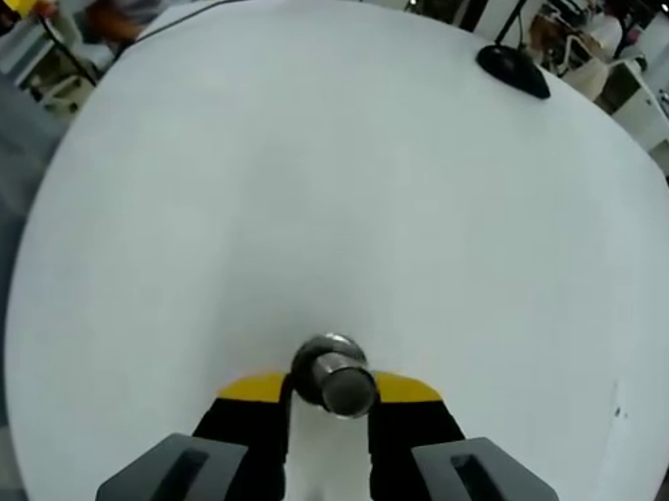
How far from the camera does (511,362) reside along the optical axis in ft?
0.485

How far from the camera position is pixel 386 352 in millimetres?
143

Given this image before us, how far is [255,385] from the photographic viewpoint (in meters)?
0.089

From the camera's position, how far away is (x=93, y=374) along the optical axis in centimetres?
11.5

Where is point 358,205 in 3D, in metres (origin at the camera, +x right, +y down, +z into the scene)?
(0.014, -0.027, 0.167)

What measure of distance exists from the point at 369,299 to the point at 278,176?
0.296ft

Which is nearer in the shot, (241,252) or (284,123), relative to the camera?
(241,252)

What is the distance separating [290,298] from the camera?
5.74 inches

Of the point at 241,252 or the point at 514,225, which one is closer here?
the point at 241,252

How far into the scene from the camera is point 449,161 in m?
0.187

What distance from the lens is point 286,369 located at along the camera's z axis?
0.441 feet

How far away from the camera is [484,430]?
13.3 cm

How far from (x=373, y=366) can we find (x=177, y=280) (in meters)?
0.116

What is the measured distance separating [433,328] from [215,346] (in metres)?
0.119

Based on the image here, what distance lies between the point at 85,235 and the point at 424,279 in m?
0.225

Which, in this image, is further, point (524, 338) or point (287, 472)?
point (524, 338)

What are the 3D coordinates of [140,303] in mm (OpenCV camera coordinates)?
(-111, 31, 134)

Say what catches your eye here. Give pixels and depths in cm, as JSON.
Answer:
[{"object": "large bolt", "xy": [337, 379], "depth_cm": 7.4}]
